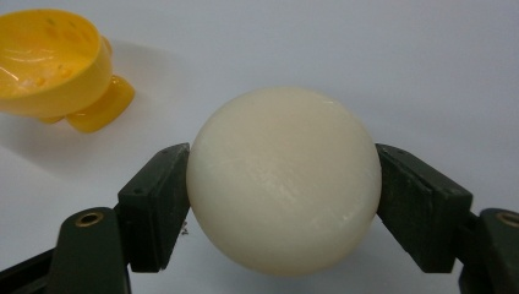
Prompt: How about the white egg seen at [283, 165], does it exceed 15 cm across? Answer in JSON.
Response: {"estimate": false}

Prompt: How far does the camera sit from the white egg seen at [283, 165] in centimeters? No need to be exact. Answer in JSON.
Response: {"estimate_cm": 8}

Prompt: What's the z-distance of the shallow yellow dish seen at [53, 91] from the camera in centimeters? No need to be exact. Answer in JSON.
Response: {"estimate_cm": 14}

